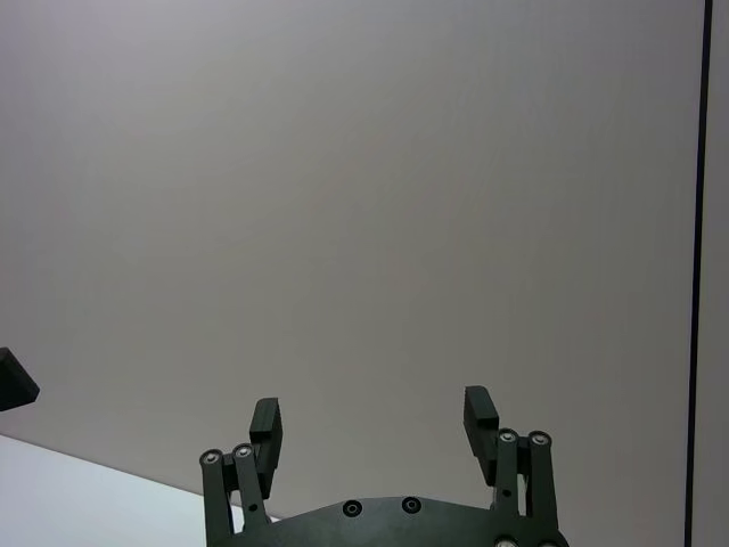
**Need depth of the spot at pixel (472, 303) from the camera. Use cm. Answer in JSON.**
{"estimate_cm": 43}

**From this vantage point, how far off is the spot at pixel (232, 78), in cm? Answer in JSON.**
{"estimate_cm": 49}

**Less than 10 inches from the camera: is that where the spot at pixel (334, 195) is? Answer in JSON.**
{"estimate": false}

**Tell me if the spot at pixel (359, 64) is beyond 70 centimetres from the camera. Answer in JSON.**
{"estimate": false}

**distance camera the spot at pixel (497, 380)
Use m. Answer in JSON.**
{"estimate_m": 0.43}

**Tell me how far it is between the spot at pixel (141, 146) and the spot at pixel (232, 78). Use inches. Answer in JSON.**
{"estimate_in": 6}

